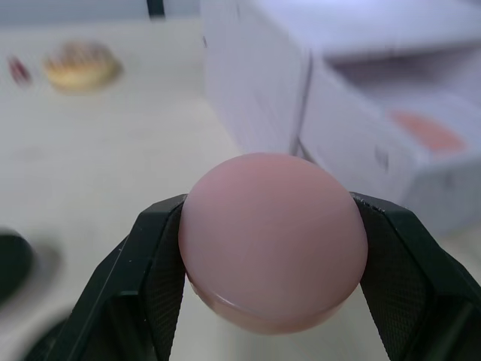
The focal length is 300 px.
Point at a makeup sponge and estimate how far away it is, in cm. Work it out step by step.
Position in the image: (272, 239)
Opposite edges: (201, 178), (339, 305)
Size in pixels = √((339 - 201)² + (305 - 178)²) = 188 px
Actual size ≈ 5.3 cm
Distance from the camera = focal length × actual size / size in pixels = 300 × 5.3 / 188 = 8.5 cm
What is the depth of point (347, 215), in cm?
8.4
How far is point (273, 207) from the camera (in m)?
0.084
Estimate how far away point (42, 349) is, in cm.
15.2
